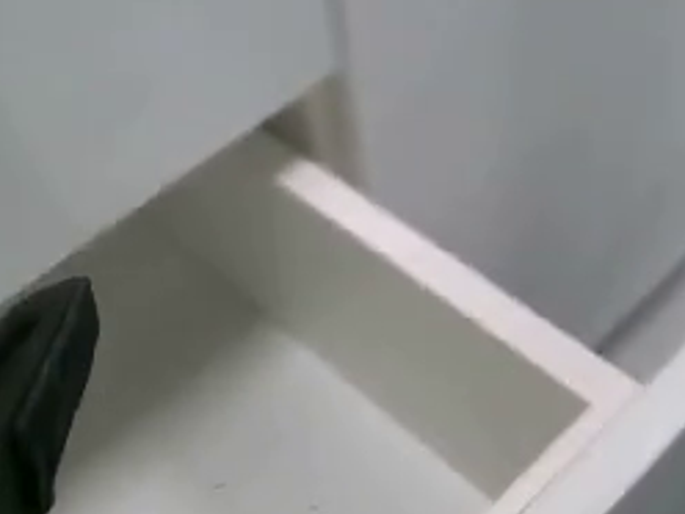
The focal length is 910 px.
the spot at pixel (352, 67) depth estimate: 38 cm
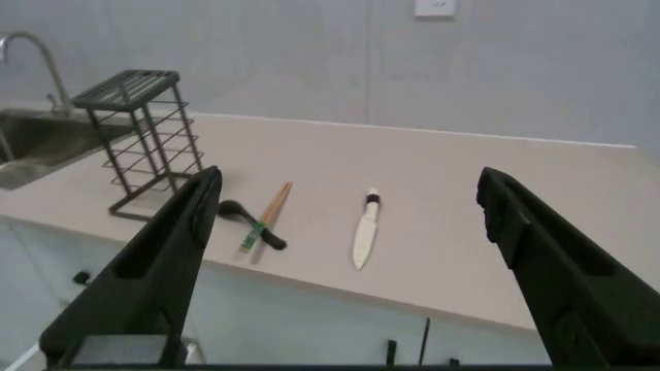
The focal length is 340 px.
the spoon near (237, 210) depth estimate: 55 cm
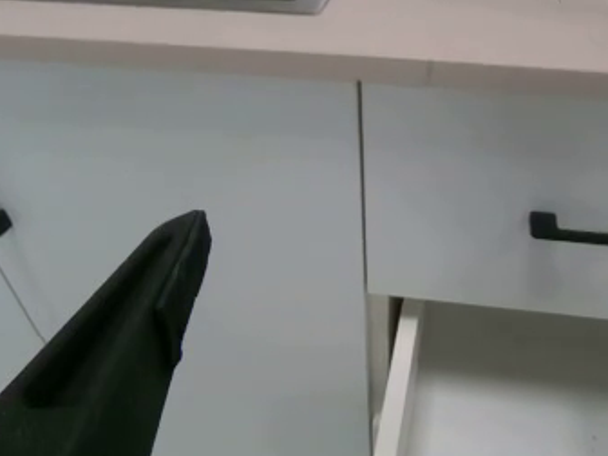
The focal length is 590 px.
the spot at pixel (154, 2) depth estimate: 49 cm
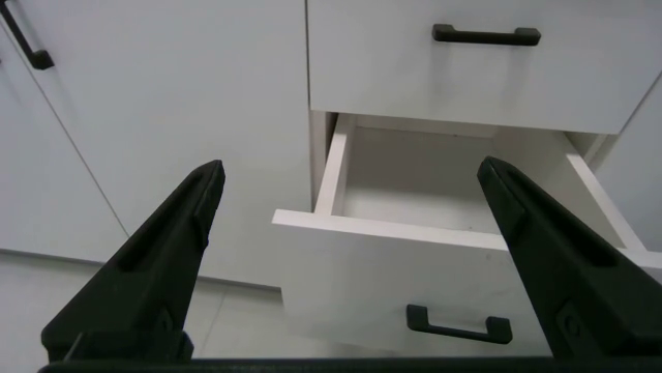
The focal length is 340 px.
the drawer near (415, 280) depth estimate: 32 cm
